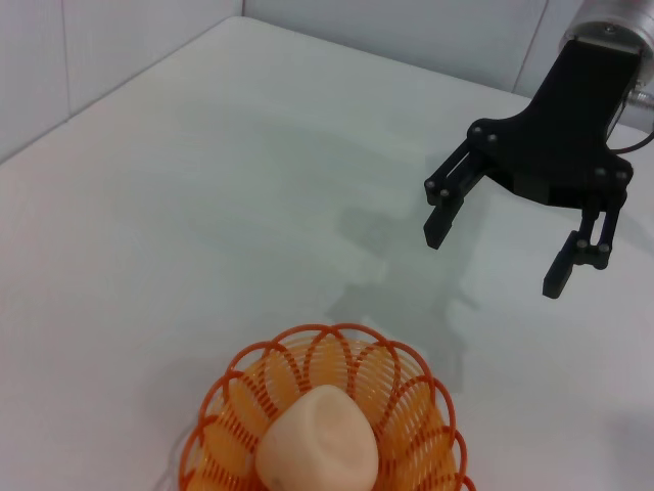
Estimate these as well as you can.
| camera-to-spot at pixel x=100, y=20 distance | 57.6cm |
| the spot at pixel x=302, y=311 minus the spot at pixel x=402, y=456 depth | 11.0cm |
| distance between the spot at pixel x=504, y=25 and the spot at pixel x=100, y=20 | 50.2cm |
